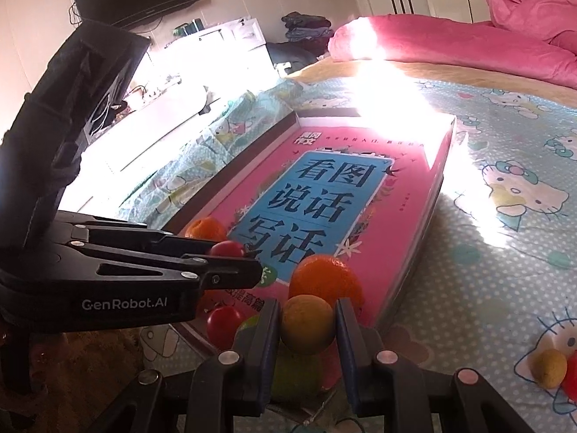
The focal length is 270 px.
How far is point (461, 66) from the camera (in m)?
0.493
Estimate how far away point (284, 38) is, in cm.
179.5
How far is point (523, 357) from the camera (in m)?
0.109
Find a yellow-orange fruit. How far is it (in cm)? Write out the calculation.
Position in the image: (308, 323)
Edges: (307, 294), (307, 355)
Span in the image = 355 - 294 = 61 px
True span ≈ 2.6 cm
Distance = focal length × true span / span in the image = 270 × 2.6 / 61 = 11.5 cm
